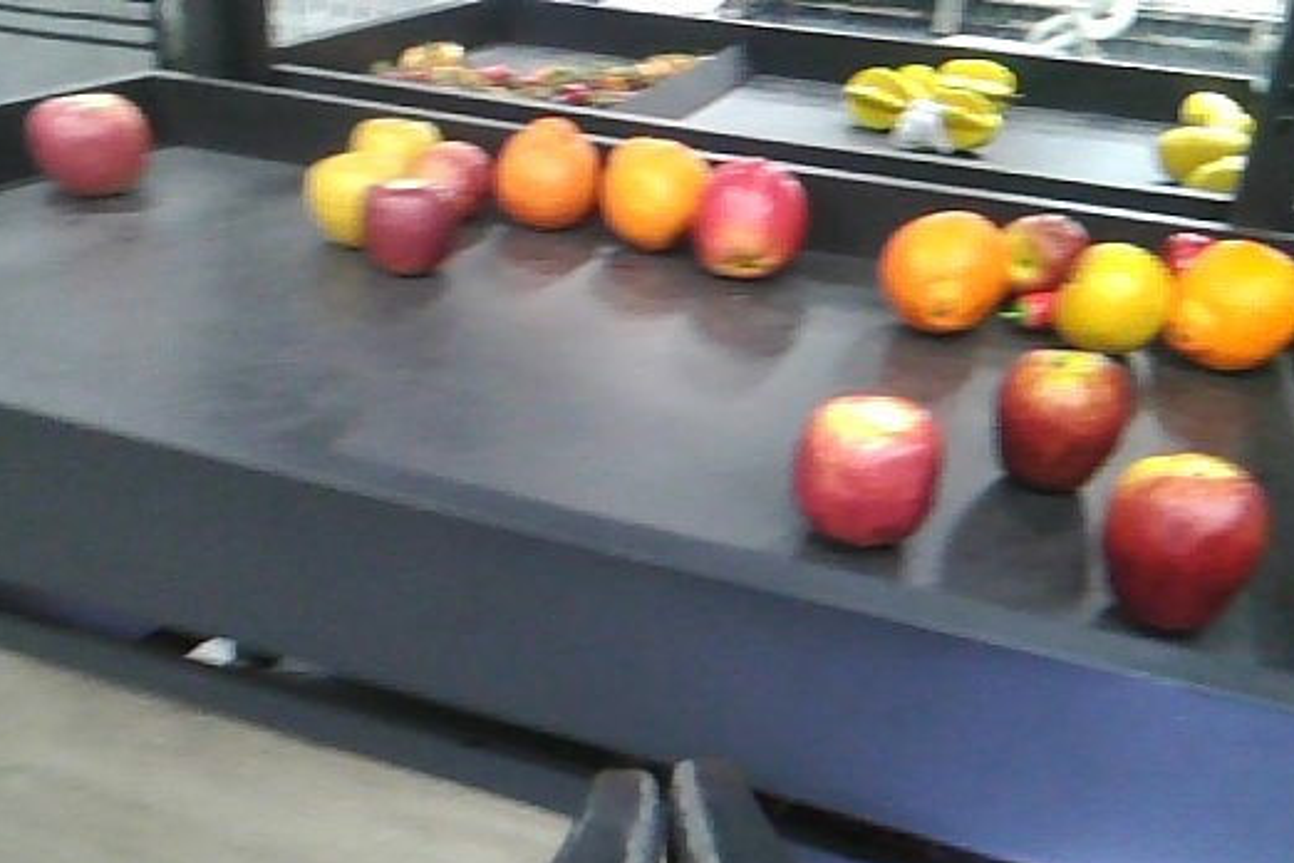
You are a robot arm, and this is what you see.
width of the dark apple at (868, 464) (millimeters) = 73
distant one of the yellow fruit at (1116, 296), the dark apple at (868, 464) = yellow fruit
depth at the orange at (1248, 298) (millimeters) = 893
